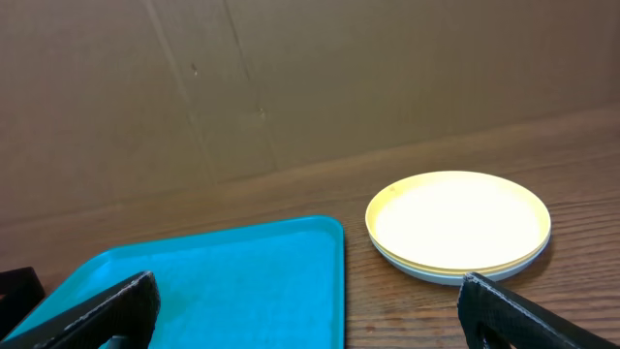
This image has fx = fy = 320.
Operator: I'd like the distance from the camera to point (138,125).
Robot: 0.653 meters
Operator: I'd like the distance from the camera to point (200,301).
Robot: 0.366 meters
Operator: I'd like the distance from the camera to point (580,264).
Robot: 0.284 meters
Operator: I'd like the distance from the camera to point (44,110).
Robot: 0.659 meters
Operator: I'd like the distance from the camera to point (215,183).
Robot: 0.686 meters
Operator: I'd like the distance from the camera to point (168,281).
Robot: 0.416 meters
